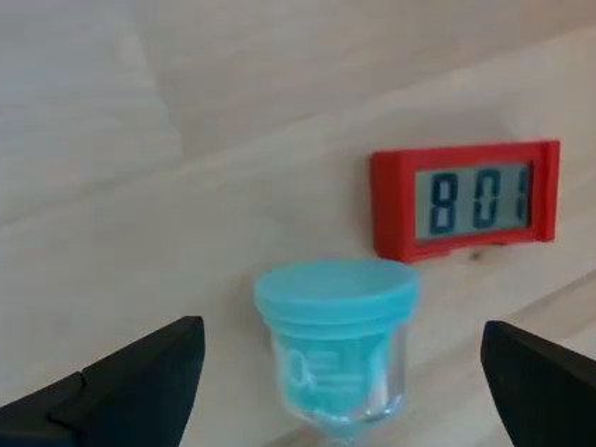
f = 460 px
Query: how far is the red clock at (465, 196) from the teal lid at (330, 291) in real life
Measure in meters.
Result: around 0.058 meters
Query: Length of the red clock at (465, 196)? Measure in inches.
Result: around 2.5 inches
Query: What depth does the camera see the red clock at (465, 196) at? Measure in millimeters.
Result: around 146 millimeters
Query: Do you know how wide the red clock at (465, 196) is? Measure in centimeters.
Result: around 3.2 centimeters
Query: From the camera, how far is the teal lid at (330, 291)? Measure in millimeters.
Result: around 122 millimeters
